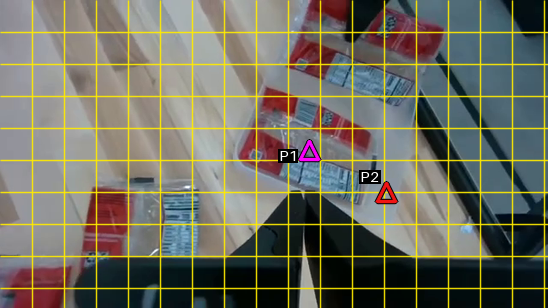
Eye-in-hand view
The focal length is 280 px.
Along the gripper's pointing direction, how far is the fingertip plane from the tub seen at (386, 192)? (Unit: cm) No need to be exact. 24cm from the fingertips.
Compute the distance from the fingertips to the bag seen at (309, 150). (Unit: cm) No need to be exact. Around 25cm to the bag seen at (309, 150).
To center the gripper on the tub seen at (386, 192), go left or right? From what I can see, right.
